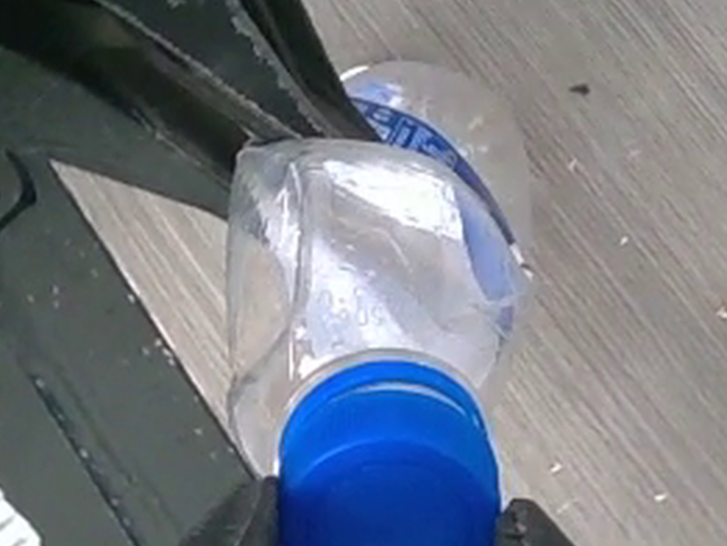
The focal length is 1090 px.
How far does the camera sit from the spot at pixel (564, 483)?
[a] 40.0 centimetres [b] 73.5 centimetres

[a]

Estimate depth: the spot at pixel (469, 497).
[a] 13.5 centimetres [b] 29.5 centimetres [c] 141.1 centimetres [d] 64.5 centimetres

[a]

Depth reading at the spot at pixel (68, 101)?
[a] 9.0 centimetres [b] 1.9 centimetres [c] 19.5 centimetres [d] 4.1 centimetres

[c]

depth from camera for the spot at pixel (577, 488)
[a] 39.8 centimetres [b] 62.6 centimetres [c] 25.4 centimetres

[a]

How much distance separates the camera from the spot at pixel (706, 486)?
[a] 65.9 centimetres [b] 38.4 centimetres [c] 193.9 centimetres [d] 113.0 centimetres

[b]

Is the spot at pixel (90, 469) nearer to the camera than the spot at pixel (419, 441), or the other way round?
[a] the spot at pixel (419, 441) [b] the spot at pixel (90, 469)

[a]

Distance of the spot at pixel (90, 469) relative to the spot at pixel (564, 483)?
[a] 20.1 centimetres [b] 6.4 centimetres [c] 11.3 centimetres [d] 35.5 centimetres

[a]

